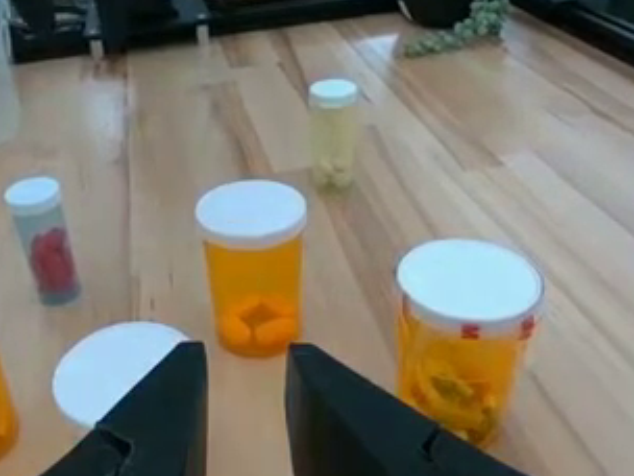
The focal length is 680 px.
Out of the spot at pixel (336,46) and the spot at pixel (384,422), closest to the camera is the spot at pixel (384,422).
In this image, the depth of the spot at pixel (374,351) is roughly 0.302 metres.
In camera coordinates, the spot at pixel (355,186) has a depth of 0.431 metres.
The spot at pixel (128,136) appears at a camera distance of 0.502 metres.
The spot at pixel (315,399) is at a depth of 0.091 metres.
